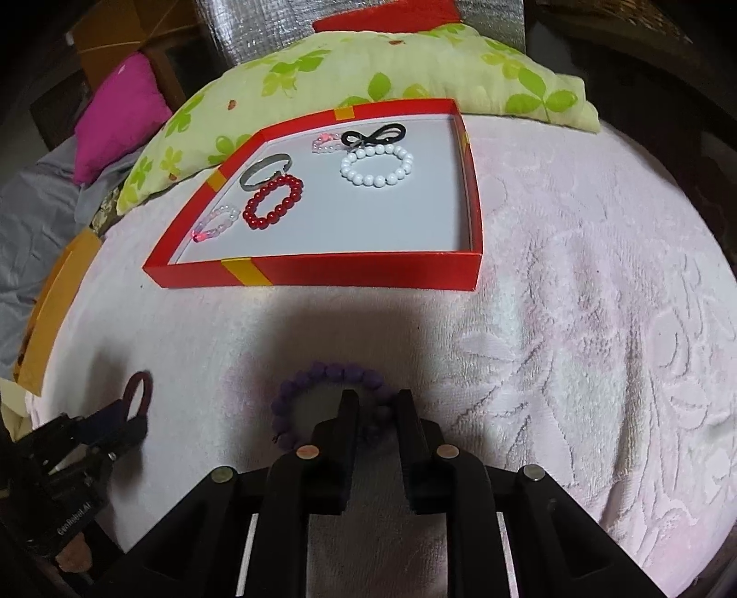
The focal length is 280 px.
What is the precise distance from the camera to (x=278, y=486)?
0.199 ft

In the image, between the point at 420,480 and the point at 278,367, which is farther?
the point at 278,367

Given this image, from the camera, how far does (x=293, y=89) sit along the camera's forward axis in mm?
278

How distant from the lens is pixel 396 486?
0.355 feet

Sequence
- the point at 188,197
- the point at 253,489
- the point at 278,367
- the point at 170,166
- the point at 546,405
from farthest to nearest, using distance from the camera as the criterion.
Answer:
the point at 170,166 → the point at 188,197 → the point at 278,367 → the point at 546,405 → the point at 253,489

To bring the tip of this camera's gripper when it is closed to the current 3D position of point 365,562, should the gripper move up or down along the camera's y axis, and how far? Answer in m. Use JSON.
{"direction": "down", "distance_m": 0.069}

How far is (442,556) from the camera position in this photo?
0.09 m

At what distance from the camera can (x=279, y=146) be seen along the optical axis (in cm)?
30.0

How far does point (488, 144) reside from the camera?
23.3cm

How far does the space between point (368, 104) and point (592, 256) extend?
300 mm

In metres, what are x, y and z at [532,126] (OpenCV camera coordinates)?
(0.206, -0.258, 0.258)

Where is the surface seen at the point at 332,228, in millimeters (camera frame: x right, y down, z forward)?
(-29, -68, 191)

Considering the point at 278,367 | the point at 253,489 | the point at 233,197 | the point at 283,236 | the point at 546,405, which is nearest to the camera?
the point at 253,489

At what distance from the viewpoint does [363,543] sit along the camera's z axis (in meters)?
0.10

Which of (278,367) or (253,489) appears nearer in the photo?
(253,489)

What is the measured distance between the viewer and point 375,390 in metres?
0.13

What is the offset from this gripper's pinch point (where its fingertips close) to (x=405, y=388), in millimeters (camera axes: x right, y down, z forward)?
(14, -6, 0)

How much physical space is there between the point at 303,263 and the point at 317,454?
10.5cm

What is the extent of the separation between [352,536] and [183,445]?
0.12 metres

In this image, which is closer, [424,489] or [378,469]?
[424,489]

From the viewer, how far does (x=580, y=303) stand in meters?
0.14

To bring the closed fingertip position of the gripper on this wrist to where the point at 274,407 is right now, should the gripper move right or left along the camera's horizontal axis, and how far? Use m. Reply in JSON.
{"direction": "left", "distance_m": 0.051}

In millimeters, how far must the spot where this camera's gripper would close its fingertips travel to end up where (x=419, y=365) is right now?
27

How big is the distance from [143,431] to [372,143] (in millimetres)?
320

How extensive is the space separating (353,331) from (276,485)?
98 mm

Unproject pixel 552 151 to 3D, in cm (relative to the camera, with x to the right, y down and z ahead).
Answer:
(19.6, -19.1, 22.2)

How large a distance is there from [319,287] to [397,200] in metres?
0.09
